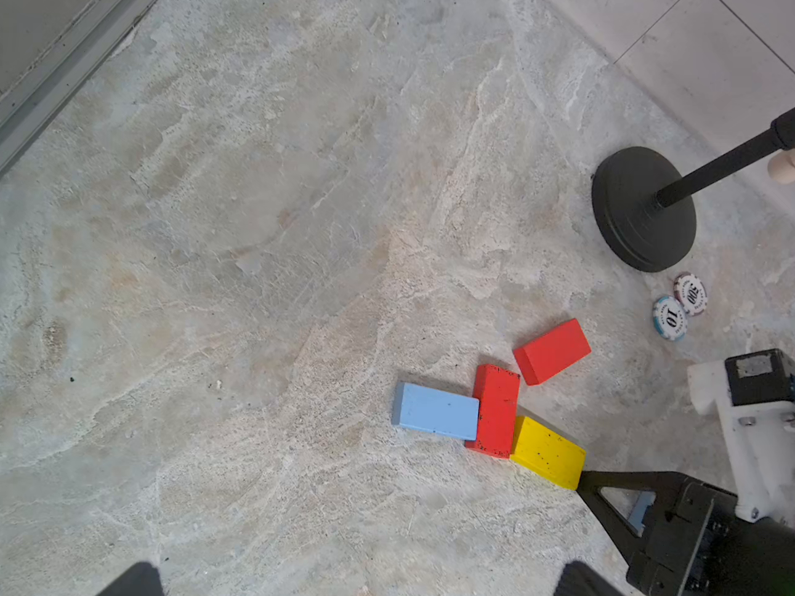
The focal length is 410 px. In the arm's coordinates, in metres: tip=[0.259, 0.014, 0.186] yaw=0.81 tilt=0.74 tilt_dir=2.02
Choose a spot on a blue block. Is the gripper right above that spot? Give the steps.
Blue block: pixel (433, 411)
Going straight down, the gripper lands at: (275, 488)
Error right in the picture ≈ 0.104 m
Error up in the picture ≈ 0.044 m
Picture right, in the arm's axes = (cos(yaw), sin(yaw)) = (cos(0.81), sin(0.81)) = (0.689, 0.724)
Picture up, in the arm's axes = (-sin(yaw), cos(yaw)) = (-0.724, 0.689)
Move = error right × picture right + error up × picture up = 0.104 × (0.689, 0.724) + 0.044 × (-0.724, 0.689) = (0.040, 0.106) m
Goal = tip + move = (0.259, 0.014) + (0.040, 0.106) = (0.299, 0.120) m
Distance to move = √(0.040² + 0.106²) = 0.113 m
Lined up (within 0.02 m)? 0.113 ≥ 0.02, so no
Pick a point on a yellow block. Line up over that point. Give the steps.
Yellow block: pixel (544, 452)
Going straight down, the gripper lands at: (275, 488)
Error right in the picture ≈ 0.192 m
Error up in the picture ≈ 0.017 m
Picture right, in the arm's axes = (cos(yaw), sin(yaw)) = (cos(0.81), sin(0.81)) = (0.689, 0.724)
Picture up, in the arm's axes = (-sin(yaw), cos(yaw)) = (-0.724, 0.689)
Move = error right × picture right + error up × picture up = 0.192 × (0.689, 0.724) + 0.017 × (-0.724, 0.689) = (0.120, 0.151) m
Goal = tip + move = (0.259, 0.014) + (0.120, 0.151) = (0.379, 0.165) m
Distance to move = √(0.120² + 0.151²) = 0.193 m
Lined up before moving (within 0.02 m)? 0.193 ≥ 0.02, so no
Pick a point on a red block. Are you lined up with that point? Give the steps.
Red block: pixel (552, 352)
Going straight down, the gripper lands at: (275, 488)
Error right in the picture ≈ 0.203 m
Error up in the picture ≈ 0.087 m
Picture right, in the arm's axes = (cos(yaw), sin(yaw)) = (cos(0.81), sin(0.81)) = (0.689, 0.724)
Picture up, in the arm's axes = (-sin(yaw), cos(yaw)) = (-0.724, 0.689)
Move = error right × picture right + error up × picture up = 0.203 × (0.689, 0.724) + 0.087 × (-0.724, 0.689) = (0.077, 0.207) m
Goal = tip + move = (0.259, 0.014) + (0.077, 0.207) = (0.336, 0.221) m
Distance to move = √(0.077² + 0.207²) = 0.221 m
Lined up (within 0.02 m)? 0.221 ≥ 0.02, so no
